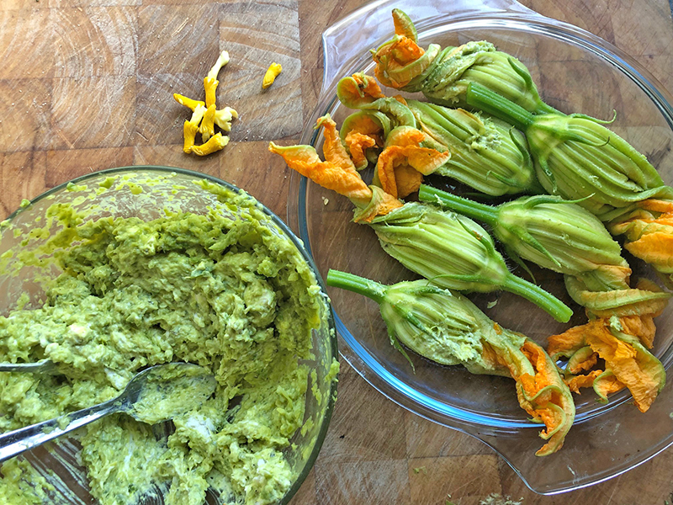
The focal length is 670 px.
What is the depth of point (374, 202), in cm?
33.7
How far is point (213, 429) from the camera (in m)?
0.323
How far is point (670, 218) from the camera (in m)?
0.323
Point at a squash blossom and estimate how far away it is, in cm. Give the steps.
Location: (415, 224)
Edges: (272, 143), (567, 320)
Size in the image = sqrt((567 - 272)^2 + (320 - 143)^2) = 344 px
Physical size ≈ 17.5 cm
Distance = focal length * physical size / size in the image = 670 * 17.5 / 344 = 34.1 cm
